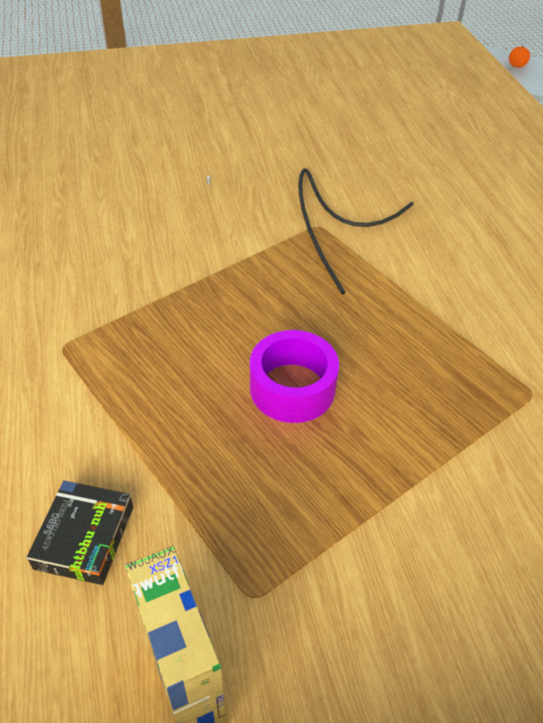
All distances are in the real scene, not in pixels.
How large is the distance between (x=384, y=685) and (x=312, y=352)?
36.9 centimetres

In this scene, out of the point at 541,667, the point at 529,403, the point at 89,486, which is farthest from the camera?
the point at 529,403

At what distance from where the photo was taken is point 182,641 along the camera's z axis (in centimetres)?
47.1

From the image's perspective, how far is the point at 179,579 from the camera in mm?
500

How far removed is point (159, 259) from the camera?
980 mm

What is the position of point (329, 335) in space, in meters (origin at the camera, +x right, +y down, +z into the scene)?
(0.074, -0.033, 0.884)

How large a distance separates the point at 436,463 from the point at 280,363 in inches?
8.66

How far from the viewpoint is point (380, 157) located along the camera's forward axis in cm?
116.8

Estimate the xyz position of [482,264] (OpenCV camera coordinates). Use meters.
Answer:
(0.303, -0.139, 0.989)

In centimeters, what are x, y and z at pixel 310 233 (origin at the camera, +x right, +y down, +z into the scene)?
(5.8, -18.9, 101.3)

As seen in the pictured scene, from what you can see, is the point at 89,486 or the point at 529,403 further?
the point at 529,403

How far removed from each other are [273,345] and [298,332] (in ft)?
0.117

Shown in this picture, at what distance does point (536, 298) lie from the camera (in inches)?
37.16

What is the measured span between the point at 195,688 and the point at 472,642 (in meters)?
0.287

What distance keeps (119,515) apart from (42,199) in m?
0.596

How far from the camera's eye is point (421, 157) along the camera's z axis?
1172 mm

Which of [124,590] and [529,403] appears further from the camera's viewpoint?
[529,403]

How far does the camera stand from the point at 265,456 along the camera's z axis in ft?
2.491

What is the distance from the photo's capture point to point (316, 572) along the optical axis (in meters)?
0.674

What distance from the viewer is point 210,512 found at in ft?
2.337

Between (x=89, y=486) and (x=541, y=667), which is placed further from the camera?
(x=89, y=486)

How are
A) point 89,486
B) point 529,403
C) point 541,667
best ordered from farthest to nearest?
point 529,403
point 89,486
point 541,667

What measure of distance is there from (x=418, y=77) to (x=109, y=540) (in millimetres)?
1110
